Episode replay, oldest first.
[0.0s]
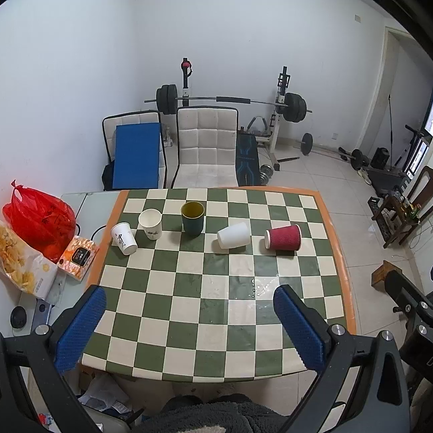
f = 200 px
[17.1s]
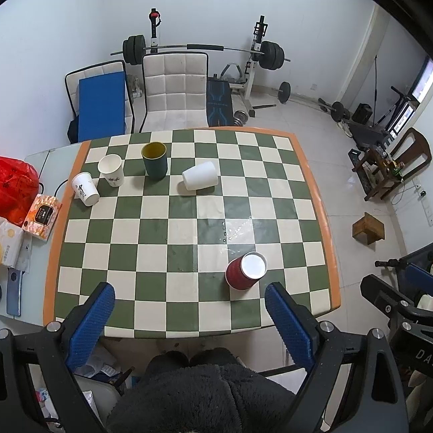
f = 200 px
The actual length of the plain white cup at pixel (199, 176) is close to 0.10 meters.
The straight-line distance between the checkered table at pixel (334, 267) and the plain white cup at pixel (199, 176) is 0.51 meters.
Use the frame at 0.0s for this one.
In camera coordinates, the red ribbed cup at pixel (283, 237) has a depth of 0.59 meters.
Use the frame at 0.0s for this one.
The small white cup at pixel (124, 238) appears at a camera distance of 0.62 meters.
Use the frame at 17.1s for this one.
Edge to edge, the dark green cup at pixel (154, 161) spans 0.07 meters.
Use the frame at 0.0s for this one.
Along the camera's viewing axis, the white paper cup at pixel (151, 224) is 0.62 meters out.
